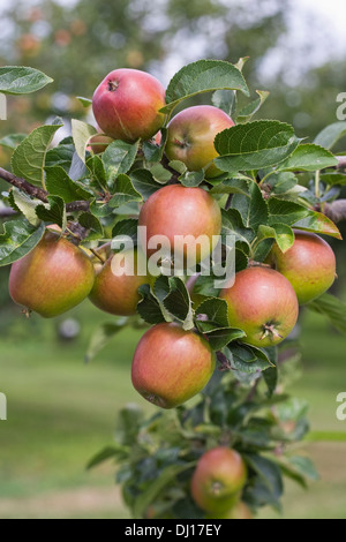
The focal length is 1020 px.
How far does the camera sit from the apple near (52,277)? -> 0.896 m.
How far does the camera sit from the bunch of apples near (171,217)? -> 0.857 m.
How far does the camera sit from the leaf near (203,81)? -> 0.872 m.
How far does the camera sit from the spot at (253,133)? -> 0.861 m.
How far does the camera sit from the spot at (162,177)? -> 0.945 m.
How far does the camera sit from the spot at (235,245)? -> 0.907 m.
